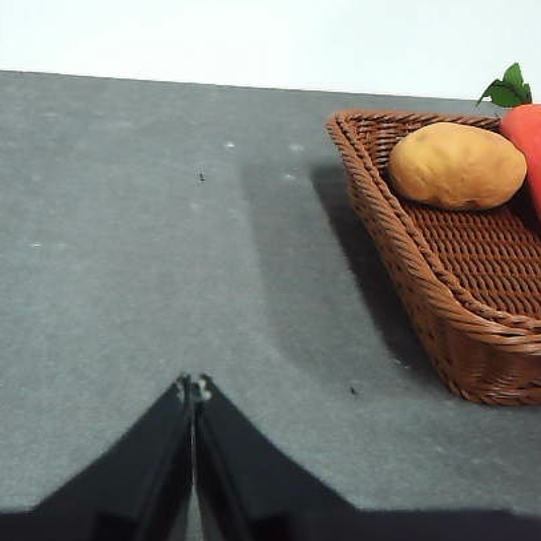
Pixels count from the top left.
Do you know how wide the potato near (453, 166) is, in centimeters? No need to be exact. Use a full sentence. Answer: The potato near (453, 166) is roughly 6 cm across.
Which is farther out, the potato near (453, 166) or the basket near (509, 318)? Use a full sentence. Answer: Comparing the potato near (453, 166) with the basket near (509, 318), the object at greater depth is the potato.
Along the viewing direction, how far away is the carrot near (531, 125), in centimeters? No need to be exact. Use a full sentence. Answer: From the viewpoint of this photo, the carrot near (531, 125) is 45 cm away.
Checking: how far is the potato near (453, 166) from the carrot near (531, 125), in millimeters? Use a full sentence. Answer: The carrot near (531, 125) lies at a distance from the potato near (453, 166) of about 77 mm.
